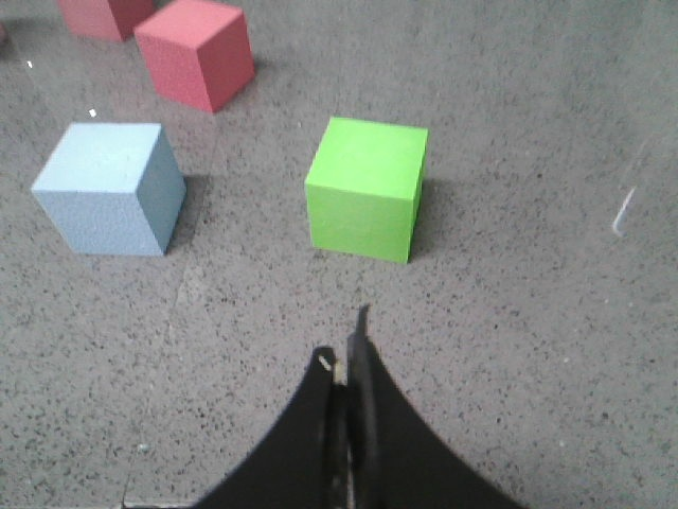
(1) Is the spot at (613, 295) more distant from the camera than 80 centimeters? (yes/no)
Solution: no
(2) Is the spot at (363, 457) more distant from the camera than 20 centimeters? (yes/no)
Solution: no
(3) Is the spot at (37, 383) more distant from the camera than 20 centimeters? (yes/no)
Solution: yes
(4) Is the spot at (364, 303) more distant from the camera than 17 centimeters? (yes/no)
Solution: yes
(5) Is the spot at (264, 233) more distant from the camera than 14 centimeters? (yes/no)
Solution: yes
(6) Is the spot at (443, 170) more distant from the camera than 62 centimeters? (yes/no)
Solution: no
